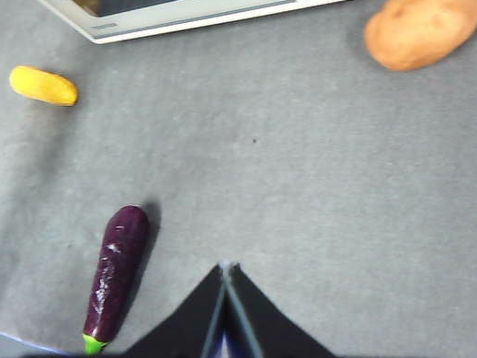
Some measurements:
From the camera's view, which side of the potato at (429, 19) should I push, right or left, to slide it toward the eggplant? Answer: right
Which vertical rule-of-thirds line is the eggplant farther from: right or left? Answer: right
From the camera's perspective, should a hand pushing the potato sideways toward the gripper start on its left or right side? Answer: right
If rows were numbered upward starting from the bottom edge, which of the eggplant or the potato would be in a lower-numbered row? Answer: the eggplant
